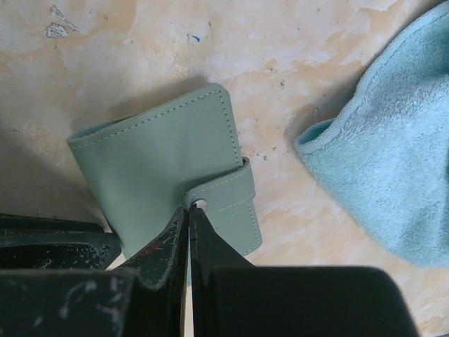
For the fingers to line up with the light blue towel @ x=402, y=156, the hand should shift 13.5 centimeters to the right.
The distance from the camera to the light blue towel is 19.3 centimeters.
